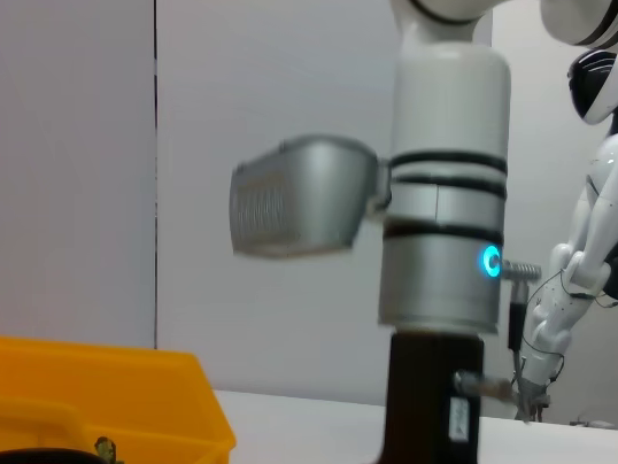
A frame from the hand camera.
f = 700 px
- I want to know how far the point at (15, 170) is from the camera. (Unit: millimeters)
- 637 mm
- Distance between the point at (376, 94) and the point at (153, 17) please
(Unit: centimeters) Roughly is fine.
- 28 cm
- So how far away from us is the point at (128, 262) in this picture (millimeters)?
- 822 mm
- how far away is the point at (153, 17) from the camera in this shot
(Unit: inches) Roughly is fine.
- 33 in
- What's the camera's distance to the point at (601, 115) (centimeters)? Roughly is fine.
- 193 cm
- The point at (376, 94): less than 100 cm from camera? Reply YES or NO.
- YES
